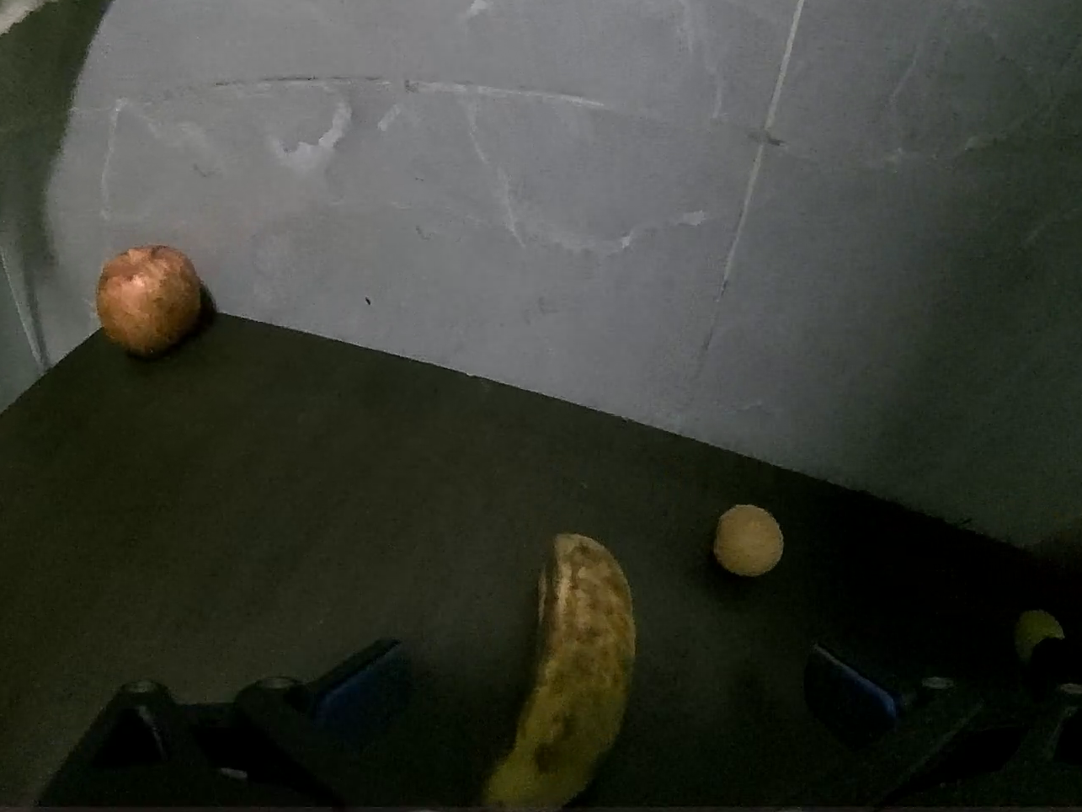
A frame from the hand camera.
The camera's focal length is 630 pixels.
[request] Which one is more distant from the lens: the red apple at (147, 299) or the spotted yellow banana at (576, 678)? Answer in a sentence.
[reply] Looking at the red apple at (147, 299) and the spotted yellow banana at (576, 678), the one further back is the red apple.
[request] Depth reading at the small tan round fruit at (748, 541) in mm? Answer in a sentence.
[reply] The photo places the small tan round fruit at (748, 541) at a depth of 227mm.
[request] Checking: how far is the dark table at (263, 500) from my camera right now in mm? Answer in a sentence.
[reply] The distance from the camera to the dark table at (263, 500) is 229mm.
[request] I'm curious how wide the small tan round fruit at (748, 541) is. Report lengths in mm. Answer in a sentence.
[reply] The small tan round fruit at (748, 541) is roughly 27mm across.
